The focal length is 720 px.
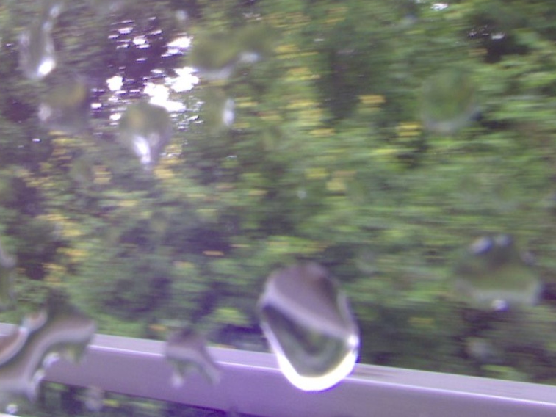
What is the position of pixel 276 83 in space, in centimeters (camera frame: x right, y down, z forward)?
(-2, -81, 493)

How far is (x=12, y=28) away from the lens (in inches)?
237

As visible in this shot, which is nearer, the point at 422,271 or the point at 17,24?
the point at 422,271

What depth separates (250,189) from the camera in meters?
4.63

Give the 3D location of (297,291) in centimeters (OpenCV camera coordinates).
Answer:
(11, 50, 464)

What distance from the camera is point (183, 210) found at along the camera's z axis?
462 centimetres

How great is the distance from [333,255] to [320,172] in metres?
0.57

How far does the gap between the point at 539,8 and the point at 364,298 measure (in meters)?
3.69

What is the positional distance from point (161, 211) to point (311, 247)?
0.99m

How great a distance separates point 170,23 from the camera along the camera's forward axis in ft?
19.1

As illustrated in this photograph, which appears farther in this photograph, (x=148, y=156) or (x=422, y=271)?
(x=148, y=156)

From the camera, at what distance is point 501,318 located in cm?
466

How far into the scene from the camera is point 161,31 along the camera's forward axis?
21.8 feet

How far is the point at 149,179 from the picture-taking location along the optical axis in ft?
15.6

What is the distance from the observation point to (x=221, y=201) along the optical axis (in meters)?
4.40

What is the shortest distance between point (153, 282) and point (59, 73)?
6.49ft

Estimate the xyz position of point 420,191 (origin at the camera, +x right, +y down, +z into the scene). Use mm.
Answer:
(878, -107, 4753)

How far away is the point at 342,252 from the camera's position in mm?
4394

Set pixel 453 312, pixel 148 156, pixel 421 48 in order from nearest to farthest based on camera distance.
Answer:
pixel 453 312, pixel 148 156, pixel 421 48

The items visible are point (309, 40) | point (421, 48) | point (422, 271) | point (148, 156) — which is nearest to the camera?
point (422, 271)

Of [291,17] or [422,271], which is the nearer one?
[422,271]

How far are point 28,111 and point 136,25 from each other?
1370mm

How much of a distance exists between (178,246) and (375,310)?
123 centimetres
